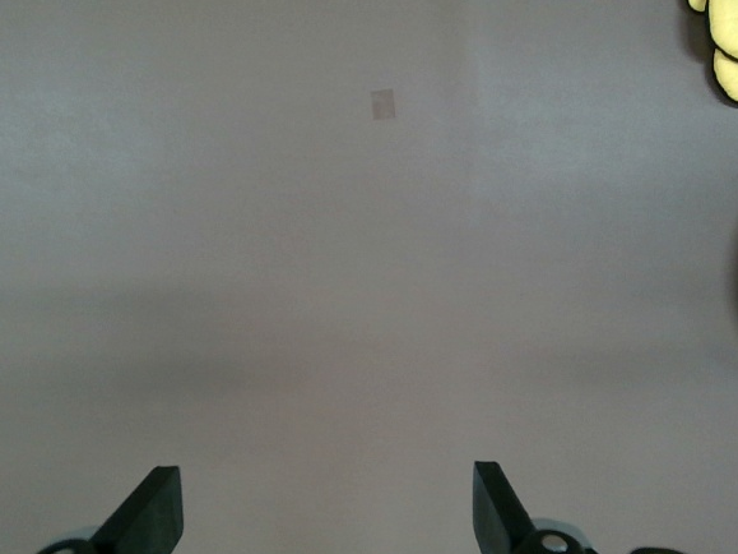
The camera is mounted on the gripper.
Query: If I'm looking through this camera, how far away is the spot at (x=565, y=206), in millimeters? Number only.
Result: 551
Query: Looking at this photo, what's the depth of the spot at (x=221, y=389), in millimeters? Number only.
Result: 567
Query: The spot at (x=158, y=407): more than 320 millimetres from the lens or not?
Result: Yes
Query: Is distance camera to the spot located at (x=729, y=31) smaller than 400 millimetres?
Result: No
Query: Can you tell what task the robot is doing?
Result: No, the task isn't clear
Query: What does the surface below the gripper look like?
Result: A plain, smooth greyish surface
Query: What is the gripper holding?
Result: Nothing
